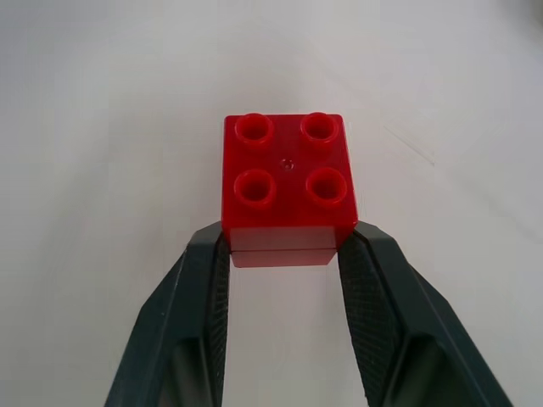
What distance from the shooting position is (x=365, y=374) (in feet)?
0.238

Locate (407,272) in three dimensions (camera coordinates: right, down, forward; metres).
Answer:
(0.028, 0.014, 0.066)

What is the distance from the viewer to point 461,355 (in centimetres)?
5.6

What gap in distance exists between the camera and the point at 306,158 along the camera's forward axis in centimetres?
8.5

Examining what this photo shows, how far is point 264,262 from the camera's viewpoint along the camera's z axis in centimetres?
10.2

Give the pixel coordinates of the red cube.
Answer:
(287, 189)

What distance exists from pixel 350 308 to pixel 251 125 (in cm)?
5.3

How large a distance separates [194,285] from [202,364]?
0.014m

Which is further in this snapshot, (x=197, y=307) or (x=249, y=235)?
(x=249, y=235)

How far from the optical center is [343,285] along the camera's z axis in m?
0.090

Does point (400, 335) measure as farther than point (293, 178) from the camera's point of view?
No

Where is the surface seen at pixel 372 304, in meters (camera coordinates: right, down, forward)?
(0.022, 0.021, 0.067)

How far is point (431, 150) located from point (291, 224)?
152 millimetres

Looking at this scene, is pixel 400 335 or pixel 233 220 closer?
pixel 400 335

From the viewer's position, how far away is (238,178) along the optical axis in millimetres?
79

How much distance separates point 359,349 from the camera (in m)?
0.076

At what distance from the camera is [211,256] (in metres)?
0.072
